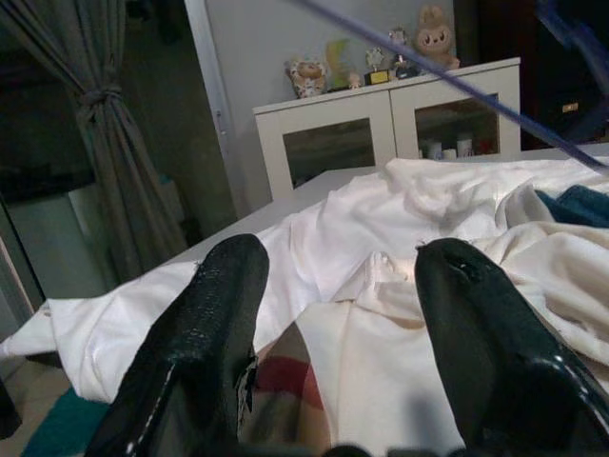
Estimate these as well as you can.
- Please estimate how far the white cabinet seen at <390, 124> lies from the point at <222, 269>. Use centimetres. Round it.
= 104
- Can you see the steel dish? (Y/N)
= N
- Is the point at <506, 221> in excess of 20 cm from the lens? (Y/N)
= Y
